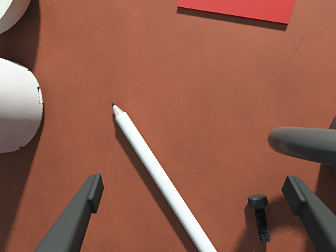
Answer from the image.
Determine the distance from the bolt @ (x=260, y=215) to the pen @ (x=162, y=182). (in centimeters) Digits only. 6.1
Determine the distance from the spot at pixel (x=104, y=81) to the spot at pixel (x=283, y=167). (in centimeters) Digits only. 13.2
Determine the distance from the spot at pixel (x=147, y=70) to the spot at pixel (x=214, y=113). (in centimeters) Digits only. 5.5
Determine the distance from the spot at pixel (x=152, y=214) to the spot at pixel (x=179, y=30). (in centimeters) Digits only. 12.6
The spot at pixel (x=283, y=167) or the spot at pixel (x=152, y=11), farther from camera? spot at pixel (x=152, y=11)
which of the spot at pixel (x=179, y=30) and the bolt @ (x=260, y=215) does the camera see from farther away spot at pixel (x=179, y=30)
